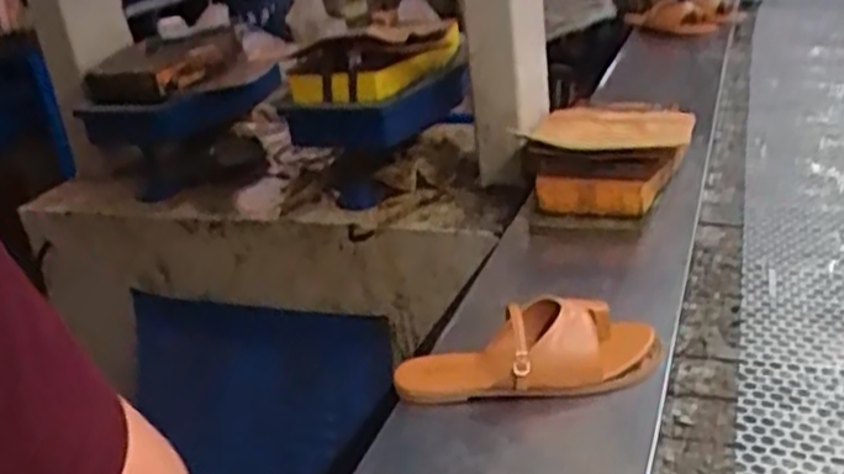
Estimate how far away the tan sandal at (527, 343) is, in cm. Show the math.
Edge pixels: (398, 365), (662, 350)
Actual size ≈ 25.4 cm
Size in the image = √((662 - 398)² + (365 - 350)²) = 264 px
Focal length ≈ 840 px
Depth = focal length × actual size / size in the image = 840 × 25.4 / 264 = 80.8 cm
